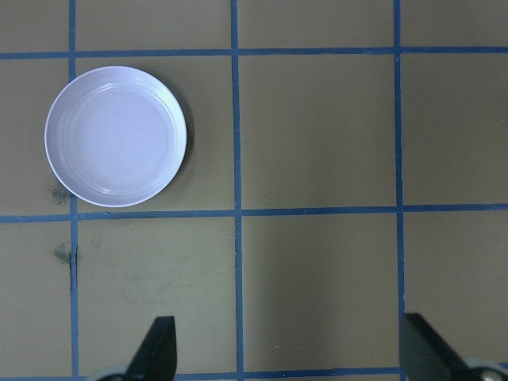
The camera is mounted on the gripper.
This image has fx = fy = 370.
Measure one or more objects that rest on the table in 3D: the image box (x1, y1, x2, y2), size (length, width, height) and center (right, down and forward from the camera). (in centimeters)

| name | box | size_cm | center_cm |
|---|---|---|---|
| white plate | [44, 67, 187, 207] | [19.2, 19.1, 2.3] | [-19.5, -7.6, 53.0] |

